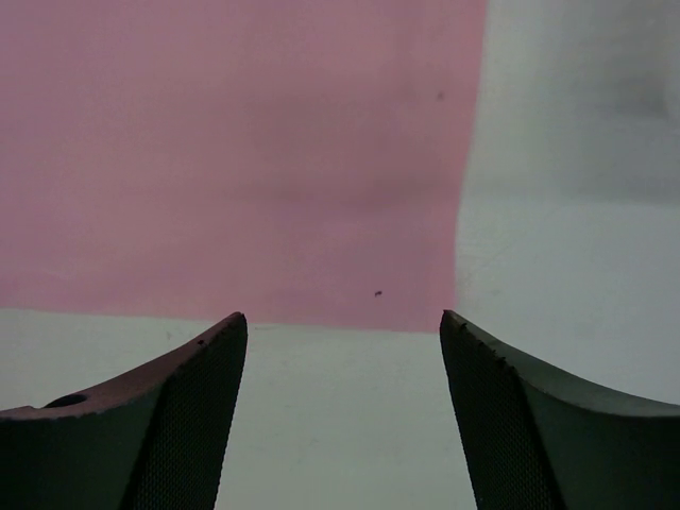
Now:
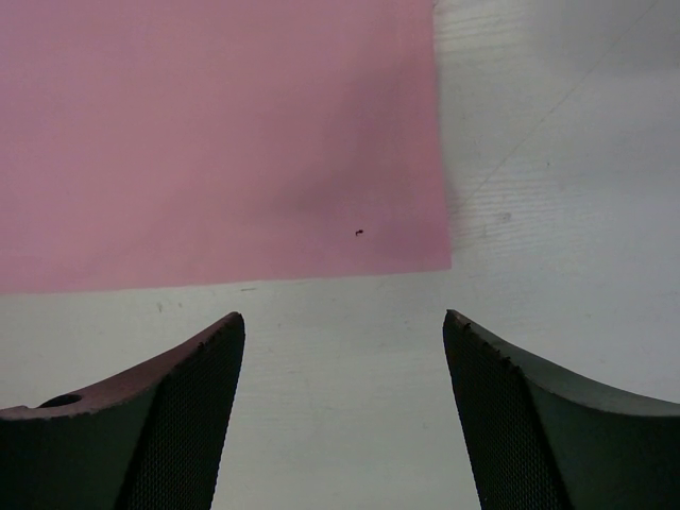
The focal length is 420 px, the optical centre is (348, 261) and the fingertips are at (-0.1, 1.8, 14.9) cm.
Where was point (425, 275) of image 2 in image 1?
[426, 334]
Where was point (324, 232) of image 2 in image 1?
[346, 289]
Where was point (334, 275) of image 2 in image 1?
[346, 326]
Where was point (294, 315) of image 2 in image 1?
[300, 355]
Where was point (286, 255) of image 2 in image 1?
[304, 303]
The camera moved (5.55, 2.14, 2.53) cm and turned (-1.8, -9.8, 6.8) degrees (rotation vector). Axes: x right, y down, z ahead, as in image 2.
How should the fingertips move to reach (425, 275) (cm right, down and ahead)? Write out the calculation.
In image 1: (426, 334)
Lens distortion: small
With the camera's turn undone = (426, 334) rotated by (1.8, 9.8, -6.8) degrees = (511, 309)
Parallax in x = 511 - 425 = 86 px
Pixels from centre = 511 - 348 = 163 px
Depth = (focal length * move right - pixels from centre * move ahead) / parallax = (420 * 5.55 - 163 * 2.53) / 86 = (2331 - 412.39) / 86 = 1918.61 / 86 = 22.3 cm
Right of the camera = (x - centre x) * depth / focal length = (425 - 348) * 22.3 / 420 = 4.1 cm
Down from the camera = (y - centre y) * depth / focal length = (275 - 261) * 22.3 / 420 = 0.7 cm
Offset = (right, down, depth) - fingertips = (4.1, 0.7, 22.3) - (-0.1, 1.8, 14.9) = (4.2, -1.1, 7.4) cm
Between the fingers? no
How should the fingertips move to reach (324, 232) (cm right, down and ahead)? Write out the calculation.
In image 1: (346, 289)
Lens distortion: small
With the camera's turn undone = (346, 289) rotated by (1.8, 9.8, -6.8) degrees = (421, 272)
Parallax in x = 421 - 324 = 97 px
Pixels from centre = 421 - 348 = 73 px
Depth = (focal length * move right - pixels from centre * move ahead) / parallax = (420 * 5.55 - 73 * 2.53) / 97 = (2331 - 184.69) / 97 = 2146.31 / 97 = 22.1 cm
Right of the camera = (x - centre x) * depth / focal length = (324 - 348) * 22.1 / 420 = -1.3 cm
Down from the camera = (y - centre y) * depth / focal length = (232 - 261) * 22.1 / 420 = -1.5 cm
Offset = (right, down, depth) - fingertips = (-1.3, -1.5, 22.1) - (-0.1, 1.8, 14.9) = (-1.2, -3.3, 7.2) cm
Between the fingers? no
